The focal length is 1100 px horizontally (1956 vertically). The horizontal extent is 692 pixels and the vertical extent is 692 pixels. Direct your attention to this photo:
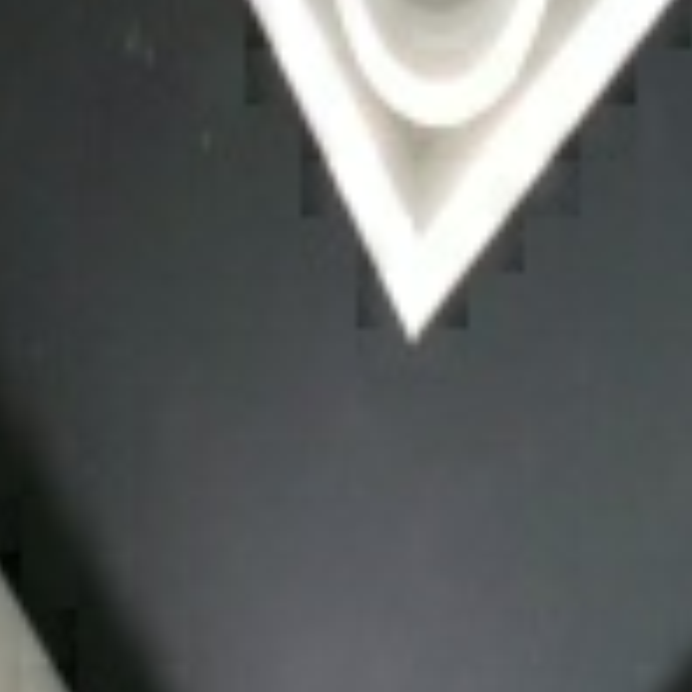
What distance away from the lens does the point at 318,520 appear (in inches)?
7.98

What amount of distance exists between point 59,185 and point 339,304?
4.9 cm

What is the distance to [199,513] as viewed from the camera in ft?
0.667

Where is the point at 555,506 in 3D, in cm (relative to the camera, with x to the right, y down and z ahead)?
(3.8, 1.7, 20.0)

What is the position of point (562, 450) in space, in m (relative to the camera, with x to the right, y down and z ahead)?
(0.039, 0.011, 0.198)

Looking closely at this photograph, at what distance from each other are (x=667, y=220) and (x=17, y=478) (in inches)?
4.68

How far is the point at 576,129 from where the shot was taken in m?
0.187

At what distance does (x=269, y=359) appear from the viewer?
0.197m

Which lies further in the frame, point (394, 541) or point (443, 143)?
point (394, 541)

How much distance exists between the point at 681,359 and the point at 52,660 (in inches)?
4.70

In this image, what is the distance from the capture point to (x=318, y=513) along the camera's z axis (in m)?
0.202

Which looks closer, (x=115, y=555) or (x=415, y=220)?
(x=415, y=220)

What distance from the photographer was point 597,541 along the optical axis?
0.660 ft

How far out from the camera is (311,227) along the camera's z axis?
192mm

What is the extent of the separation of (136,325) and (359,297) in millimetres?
39

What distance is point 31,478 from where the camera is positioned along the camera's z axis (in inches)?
8.03

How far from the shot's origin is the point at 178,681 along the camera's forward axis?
0.210m

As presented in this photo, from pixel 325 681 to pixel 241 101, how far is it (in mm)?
64

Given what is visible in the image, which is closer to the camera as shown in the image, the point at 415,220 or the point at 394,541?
the point at 415,220

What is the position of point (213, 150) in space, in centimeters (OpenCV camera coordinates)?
(-2.3, -1.9, 19.0)
